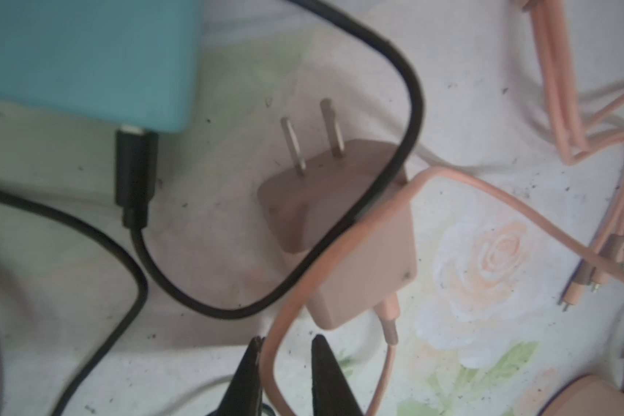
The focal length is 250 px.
Shift the hand to face the teal adapter seen at (60, 57): how much over and up or down? No need to be exact.
Left by 2 inches, up by 4 inches.
